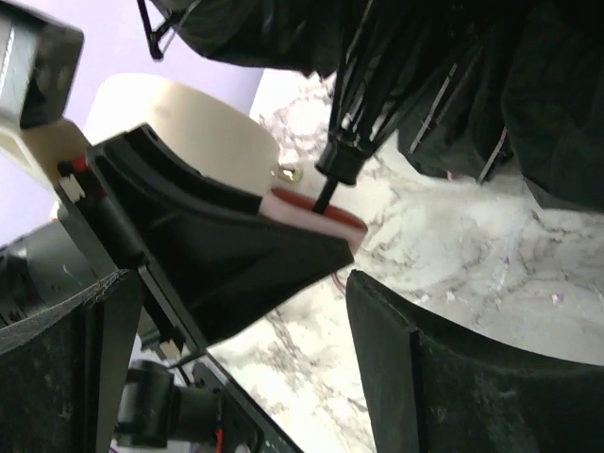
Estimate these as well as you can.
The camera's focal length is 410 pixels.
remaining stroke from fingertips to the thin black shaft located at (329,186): 0.061 metres.
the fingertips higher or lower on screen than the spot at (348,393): Higher.
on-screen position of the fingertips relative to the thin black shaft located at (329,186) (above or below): Below.
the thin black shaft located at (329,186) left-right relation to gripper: Right.
